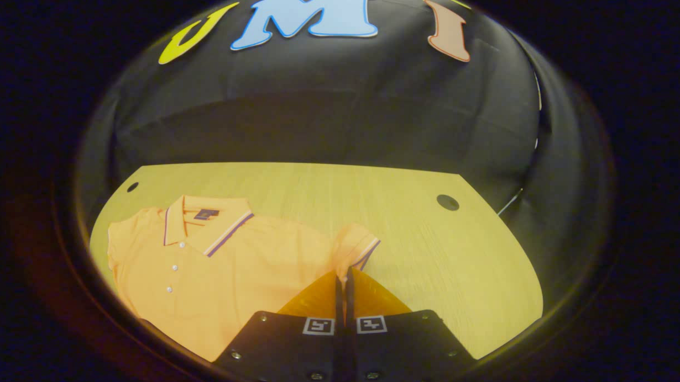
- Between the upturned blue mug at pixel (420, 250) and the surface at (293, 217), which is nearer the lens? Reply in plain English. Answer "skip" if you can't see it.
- skip
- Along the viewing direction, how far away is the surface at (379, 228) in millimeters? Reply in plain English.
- Around 238 millimeters.
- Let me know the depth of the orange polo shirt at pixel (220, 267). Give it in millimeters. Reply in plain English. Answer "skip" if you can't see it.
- 158 millimeters, roughly.
